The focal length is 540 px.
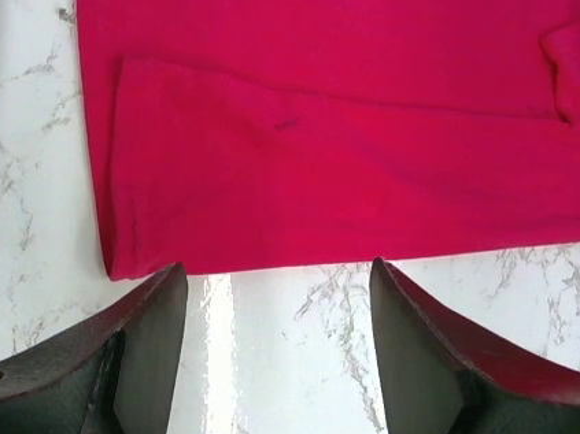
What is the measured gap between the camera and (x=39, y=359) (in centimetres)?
8.1

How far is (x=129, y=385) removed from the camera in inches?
3.62

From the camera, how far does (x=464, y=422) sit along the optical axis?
0.238 feet

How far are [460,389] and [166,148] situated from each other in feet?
0.956

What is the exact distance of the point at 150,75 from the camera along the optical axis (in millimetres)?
335

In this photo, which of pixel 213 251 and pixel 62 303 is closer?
pixel 62 303

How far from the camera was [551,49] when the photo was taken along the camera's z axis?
490 millimetres

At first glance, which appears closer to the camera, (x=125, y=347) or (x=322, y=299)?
(x=125, y=347)

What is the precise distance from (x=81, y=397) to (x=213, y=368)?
290 millimetres

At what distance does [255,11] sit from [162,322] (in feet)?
1.011

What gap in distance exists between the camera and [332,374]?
0.386m

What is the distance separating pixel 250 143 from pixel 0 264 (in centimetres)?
17.0

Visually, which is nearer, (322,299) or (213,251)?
(213,251)

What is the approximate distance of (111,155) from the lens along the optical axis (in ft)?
1.064

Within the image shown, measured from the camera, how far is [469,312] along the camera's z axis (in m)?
0.442

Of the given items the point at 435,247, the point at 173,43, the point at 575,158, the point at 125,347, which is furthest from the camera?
the point at 575,158

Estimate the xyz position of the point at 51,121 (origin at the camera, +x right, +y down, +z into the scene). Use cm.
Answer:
(-14.3, -5.8, 31.7)

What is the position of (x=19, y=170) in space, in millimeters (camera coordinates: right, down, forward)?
(-158, -27, 309)

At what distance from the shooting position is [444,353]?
85 millimetres

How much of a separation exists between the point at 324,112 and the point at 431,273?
0.153 meters

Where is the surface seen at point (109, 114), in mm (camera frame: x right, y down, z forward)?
(-111, -63, 327)

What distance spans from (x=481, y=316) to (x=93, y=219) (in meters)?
0.315

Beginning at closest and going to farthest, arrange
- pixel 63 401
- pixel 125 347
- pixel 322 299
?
pixel 63 401
pixel 125 347
pixel 322 299
